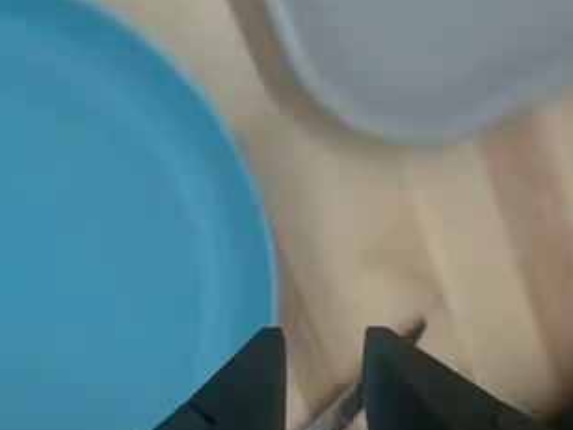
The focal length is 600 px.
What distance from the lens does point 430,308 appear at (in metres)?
0.31

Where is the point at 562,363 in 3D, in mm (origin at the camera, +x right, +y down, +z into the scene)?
(152, 82, 334)

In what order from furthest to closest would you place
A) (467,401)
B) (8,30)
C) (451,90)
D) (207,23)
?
(451,90) > (207,23) > (8,30) > (467,401)

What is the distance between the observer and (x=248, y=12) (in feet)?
0.88

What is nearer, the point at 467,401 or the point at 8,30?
the point at 467,401

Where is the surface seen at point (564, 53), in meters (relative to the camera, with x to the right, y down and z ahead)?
(0.137, -0.080, 0.307)

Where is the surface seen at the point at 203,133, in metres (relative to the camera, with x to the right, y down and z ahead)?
(-0.033, -0.032, 0.243)

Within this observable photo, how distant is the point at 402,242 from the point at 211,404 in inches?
9.33

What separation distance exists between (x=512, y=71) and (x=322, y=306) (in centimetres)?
14.7

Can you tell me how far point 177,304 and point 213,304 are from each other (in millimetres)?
16

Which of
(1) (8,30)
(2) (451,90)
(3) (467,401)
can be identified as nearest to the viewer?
(3) (467,401)

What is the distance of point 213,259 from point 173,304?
0.086 feet

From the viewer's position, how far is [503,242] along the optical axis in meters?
0.32

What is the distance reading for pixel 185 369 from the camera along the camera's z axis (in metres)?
0.26

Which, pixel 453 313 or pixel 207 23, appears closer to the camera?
pixel 207 23

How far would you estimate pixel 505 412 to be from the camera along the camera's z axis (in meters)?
0.07

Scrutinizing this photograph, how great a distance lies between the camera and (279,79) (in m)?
0.28

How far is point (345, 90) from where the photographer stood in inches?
11.04

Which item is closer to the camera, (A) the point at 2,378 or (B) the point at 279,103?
(A) the point at 2,378

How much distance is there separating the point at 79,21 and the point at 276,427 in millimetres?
204

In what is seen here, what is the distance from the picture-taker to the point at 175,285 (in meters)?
0.26

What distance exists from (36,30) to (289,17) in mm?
102

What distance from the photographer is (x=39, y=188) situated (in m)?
0.24
